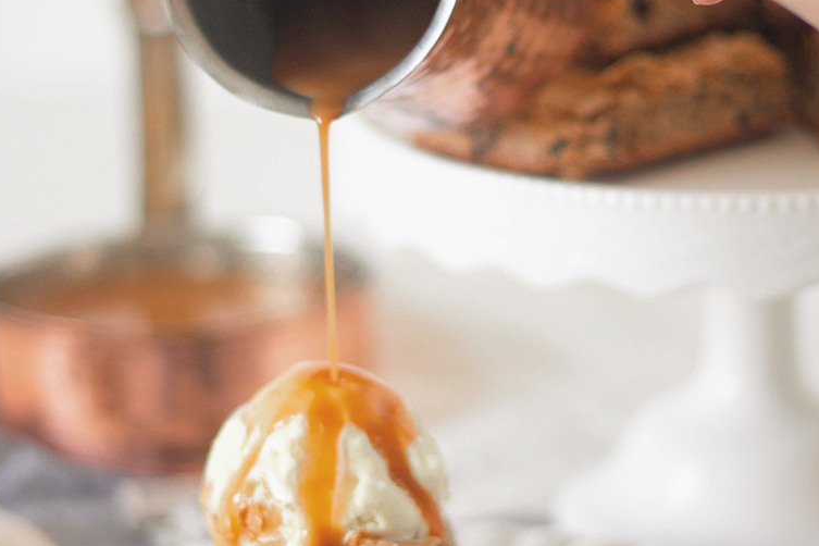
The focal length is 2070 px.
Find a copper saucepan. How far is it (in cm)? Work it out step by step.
Location: (159, 313)
Opposite edges: (35, 437), (257, 219)
Size in the image = sqrt((257 - 35)**2 + (437 - 219)**2) = 311 px
Physical size ~ 10.2 cm
Depth = focal length * physical size / size in the image = 2070 * 10.2 / 311 = 67.9 cm
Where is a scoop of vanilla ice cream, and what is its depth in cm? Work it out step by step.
Location: (318, 460)
Opposite edges: (202, 491), (435, 447)
Size in the image = sqrt((435 - 202)**2 + (491 - 447)**2) = 237 px
Physical size ~ 5.4 cm
Depth = focal length * physical size / size in the image = 2070 * 5.4 / 237 = 47.2 cm
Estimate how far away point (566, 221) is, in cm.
52.3
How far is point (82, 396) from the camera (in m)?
0.664
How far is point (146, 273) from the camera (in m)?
0.746
